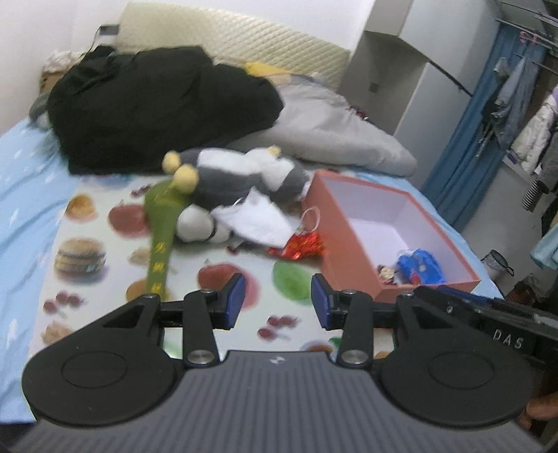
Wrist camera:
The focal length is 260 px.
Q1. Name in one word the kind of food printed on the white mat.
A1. Fruit

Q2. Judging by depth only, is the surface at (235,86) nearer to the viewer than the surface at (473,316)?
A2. no

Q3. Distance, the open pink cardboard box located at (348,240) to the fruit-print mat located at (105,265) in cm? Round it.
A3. 40

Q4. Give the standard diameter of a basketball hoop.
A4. 18 inches (about 46 cm)

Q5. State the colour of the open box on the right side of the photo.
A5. The open box is pink.

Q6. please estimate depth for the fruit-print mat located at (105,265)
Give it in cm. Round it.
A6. 35

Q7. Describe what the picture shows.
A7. A black gripper faces a bed with pillows, a printed mat, an open box and several soft items on it, with clothes hanging on the right.

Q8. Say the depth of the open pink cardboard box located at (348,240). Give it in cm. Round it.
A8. 43

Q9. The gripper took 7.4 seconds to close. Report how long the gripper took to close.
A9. 7.4 seconds

